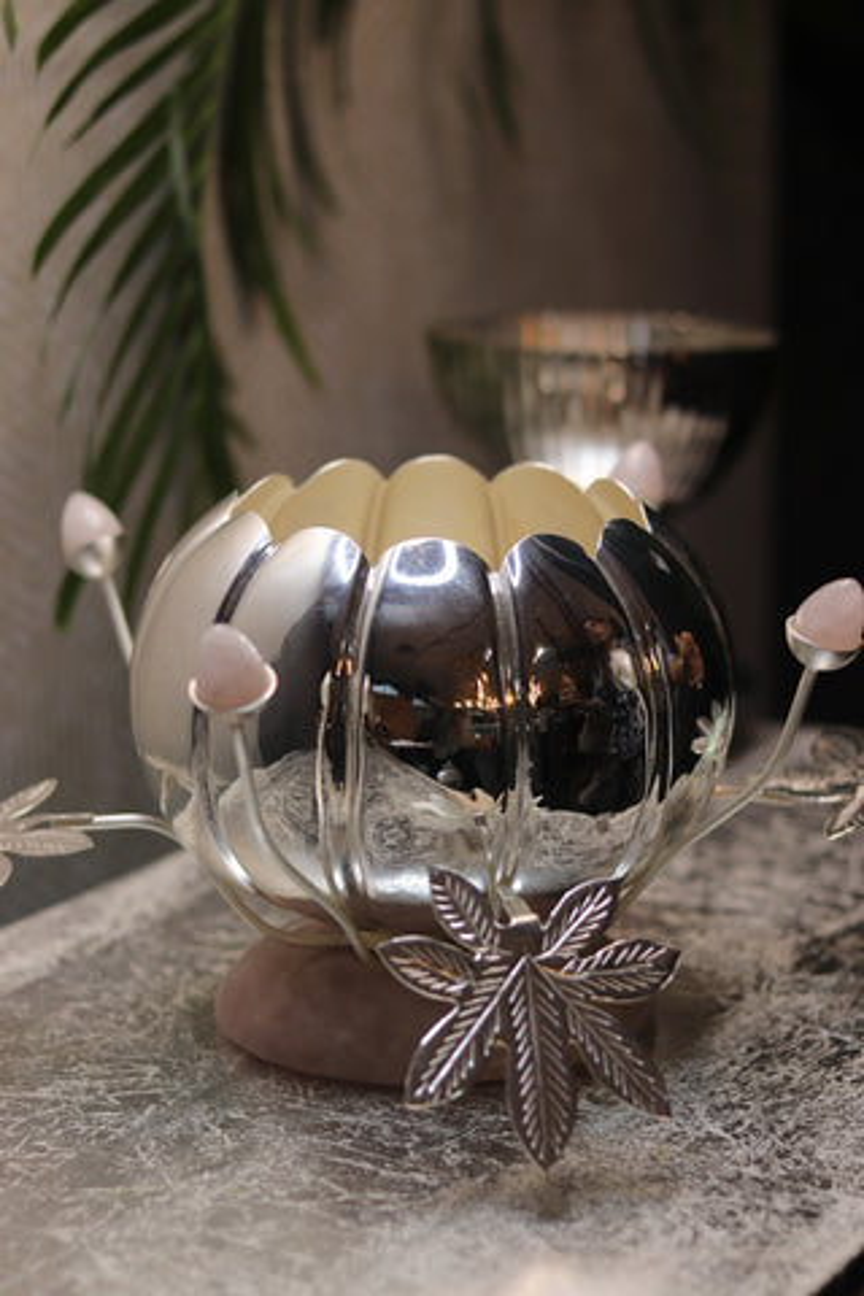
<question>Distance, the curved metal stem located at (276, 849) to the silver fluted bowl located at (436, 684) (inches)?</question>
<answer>2.4 inches.</answer>
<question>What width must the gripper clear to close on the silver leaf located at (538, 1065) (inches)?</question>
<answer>0.6 inches.</answer>
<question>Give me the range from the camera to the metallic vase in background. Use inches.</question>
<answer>40.7 inches.</answer>
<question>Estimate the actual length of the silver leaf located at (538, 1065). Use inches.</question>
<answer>2.0 inches.</answer>
